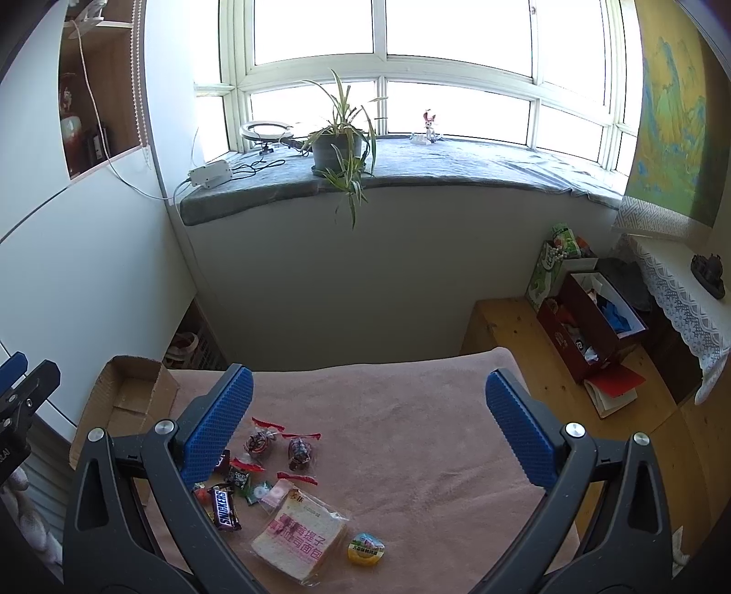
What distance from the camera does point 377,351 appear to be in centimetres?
103.6

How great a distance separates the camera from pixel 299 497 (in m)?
0.26

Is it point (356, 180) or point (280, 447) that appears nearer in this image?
point (280, 447)

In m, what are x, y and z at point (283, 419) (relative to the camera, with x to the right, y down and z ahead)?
(-0.125, 0.196, 0.381)

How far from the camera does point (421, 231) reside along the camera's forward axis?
29.82 inches

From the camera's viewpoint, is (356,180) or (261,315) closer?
(356,180)

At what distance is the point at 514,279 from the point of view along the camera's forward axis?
887 millimetres

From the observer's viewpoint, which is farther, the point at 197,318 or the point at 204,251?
the point at 197,318

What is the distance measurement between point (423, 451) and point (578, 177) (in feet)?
3.82

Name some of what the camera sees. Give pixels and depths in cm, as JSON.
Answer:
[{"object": "pink cloth", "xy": [411, 433], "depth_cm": 35.7}]

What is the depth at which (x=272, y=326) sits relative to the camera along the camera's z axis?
924mm

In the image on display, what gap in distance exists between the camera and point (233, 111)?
1.07 meters

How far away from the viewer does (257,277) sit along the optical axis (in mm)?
805

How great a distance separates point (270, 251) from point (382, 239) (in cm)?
31.7

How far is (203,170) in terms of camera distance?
0.65 meters

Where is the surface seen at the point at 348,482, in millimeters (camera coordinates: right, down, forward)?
(-23, 251, 303)

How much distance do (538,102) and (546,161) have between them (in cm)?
44.9

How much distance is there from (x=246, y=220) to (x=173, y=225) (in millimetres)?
256
